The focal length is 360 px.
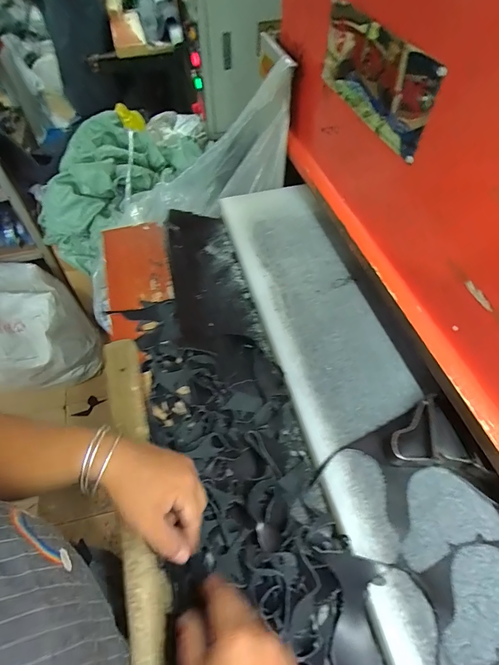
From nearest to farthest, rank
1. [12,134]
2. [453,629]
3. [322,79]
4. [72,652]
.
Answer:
1. [72,652]
2. [453,629]
3. [322,79]
4. [12,134]

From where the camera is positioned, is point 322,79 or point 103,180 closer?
point 322,79

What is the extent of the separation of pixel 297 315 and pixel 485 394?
0.272 m

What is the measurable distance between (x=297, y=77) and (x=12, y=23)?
6.951 feet

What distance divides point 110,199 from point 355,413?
40.27 inches

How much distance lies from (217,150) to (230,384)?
538 mm

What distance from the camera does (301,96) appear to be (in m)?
0.665

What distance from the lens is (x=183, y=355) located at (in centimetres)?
53.9

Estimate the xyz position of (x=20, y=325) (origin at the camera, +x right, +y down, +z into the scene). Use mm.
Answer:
(-826, -26, 1314)

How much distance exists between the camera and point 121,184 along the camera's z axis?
1.108m

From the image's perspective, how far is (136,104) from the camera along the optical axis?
1533mm

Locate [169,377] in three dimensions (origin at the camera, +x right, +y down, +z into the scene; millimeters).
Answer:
(-113, 64, 513)

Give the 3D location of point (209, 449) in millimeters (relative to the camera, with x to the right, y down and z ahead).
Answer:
(-50, 148, 460)

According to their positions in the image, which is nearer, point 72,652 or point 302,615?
point 72,652

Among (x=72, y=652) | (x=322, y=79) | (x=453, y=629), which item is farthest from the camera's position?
(x=322, y=79)

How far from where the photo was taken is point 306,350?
53.8 centimetres

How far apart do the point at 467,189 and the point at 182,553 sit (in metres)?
0.469

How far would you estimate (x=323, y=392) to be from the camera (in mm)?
503

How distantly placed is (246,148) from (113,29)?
75.5 cm

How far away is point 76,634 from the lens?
226mm

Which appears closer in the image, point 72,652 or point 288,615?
point 72,652

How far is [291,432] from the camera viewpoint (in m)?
0.507

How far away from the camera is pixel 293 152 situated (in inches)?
29.20
